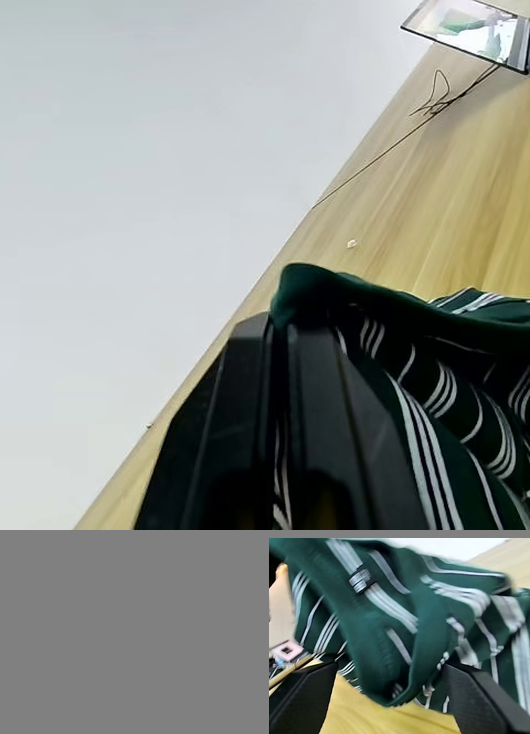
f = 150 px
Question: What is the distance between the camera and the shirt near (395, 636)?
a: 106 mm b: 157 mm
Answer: a

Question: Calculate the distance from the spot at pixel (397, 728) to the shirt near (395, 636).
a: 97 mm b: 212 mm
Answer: a

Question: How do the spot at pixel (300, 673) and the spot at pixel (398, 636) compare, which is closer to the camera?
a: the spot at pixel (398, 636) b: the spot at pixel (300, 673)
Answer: b

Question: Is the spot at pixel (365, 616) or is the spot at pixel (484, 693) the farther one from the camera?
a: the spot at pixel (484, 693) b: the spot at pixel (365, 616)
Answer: b

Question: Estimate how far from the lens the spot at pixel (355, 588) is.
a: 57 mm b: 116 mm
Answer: b

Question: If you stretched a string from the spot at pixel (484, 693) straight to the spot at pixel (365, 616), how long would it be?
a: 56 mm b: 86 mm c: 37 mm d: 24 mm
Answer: b

